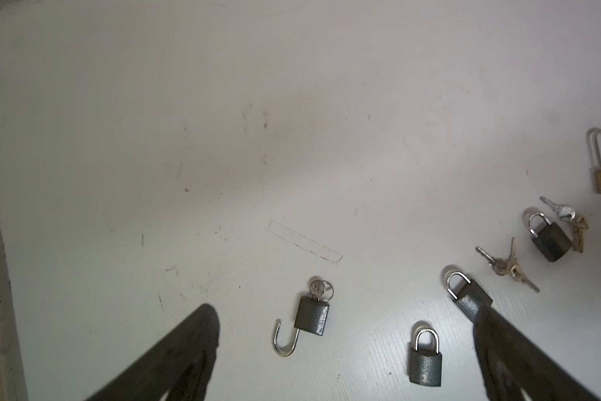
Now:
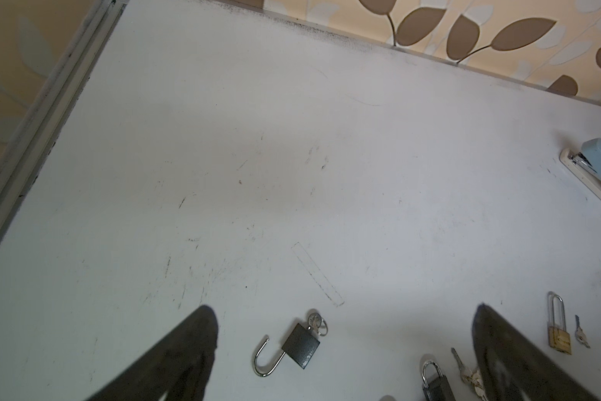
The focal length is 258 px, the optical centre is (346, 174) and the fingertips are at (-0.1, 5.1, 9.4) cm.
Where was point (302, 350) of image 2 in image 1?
[314, 319]
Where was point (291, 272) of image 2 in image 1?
[277, 252]
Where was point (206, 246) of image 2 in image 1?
[185, 268]
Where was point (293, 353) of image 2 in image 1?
[305, 326]
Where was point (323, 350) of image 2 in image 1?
[335, 310]
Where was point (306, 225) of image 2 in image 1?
[273, 198]
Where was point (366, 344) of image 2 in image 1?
[379, 284]
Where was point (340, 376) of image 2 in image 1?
[362, 325]
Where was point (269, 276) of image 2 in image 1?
[257, 266]
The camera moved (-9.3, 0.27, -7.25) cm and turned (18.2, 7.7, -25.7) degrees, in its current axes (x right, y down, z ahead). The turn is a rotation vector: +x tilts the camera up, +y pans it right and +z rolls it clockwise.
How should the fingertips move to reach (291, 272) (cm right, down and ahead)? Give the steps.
Match in image 1: (277, 252)
Lens distortion: small
With the camera's turn undone = (277, 252) rotated by (-18.2, -7.7, 25.7) degrees = (172, 302)
Parallax in x = 172 − 291 = -119 px
Pixels from centre = 172 − 346 = -174 px
Depth = (focal length × move right − pixels from centre × move ahead) ÷ parallax = (258 × (-9.3) − (-174) × (-7.25)) ÷ (-119) = (-2399.4 − 1261.5) ÷ (-119) = -3660.9 ÷ (-119) = 30.8 cm
Right of the camera ≈ -6.6 cm
Down from the camera ≈ 11.0 cm
From the fingertips = (right, down, depth) − fingertips = (-6.6, 11.0, 30.8) − (-0.1, 5.1, 9.4) = (-6.5, 5.9, 21.4) cm
Between the fingers? no
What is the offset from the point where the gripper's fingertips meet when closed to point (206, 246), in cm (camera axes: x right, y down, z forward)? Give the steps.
Match in image 1: (185, 268)
Lens distortion: small
With the camera's turn undone = (185, 268) rotated by (-18.2, -7.7, 25.7) degrees = (50, 274)
Parallax in x = 50 − 206 = -156 px
Pixels from centre = 50 − 346 = -296 px
Depth = (focal length × move right − pixels from centre × move ahead) ÷ parallax = (258 × (-9.3) − (-296) × (-7.25)) ÷ (-156) = (-2399.4 − 2146) ÷ (-156) = -4545.4 ÷ (-156) = 29.1 cm
Right of the camera ≈ -15.8 cm
Down from the camera ≈ 7.7 cm
From the fingertips = (right, down, depth) − fingertips = (-15.8, 7.7, 29.1) − (-0.1, 5.1, 9.4) = (-15.7, 2.6, 19.7) cm
Between the fingers? no
